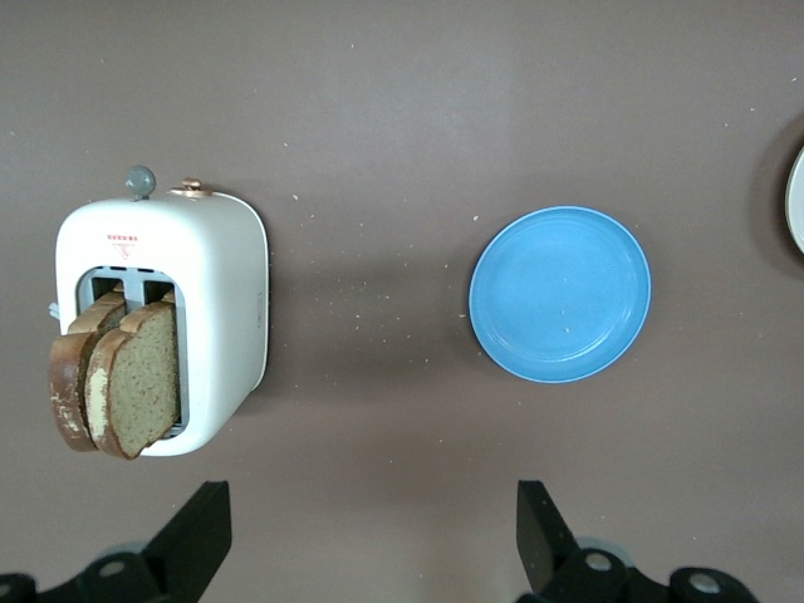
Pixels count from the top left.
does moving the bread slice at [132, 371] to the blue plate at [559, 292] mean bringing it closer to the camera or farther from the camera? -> farther
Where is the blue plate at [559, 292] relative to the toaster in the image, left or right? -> right
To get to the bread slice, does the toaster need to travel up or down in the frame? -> down
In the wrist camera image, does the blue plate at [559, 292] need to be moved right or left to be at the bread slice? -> left
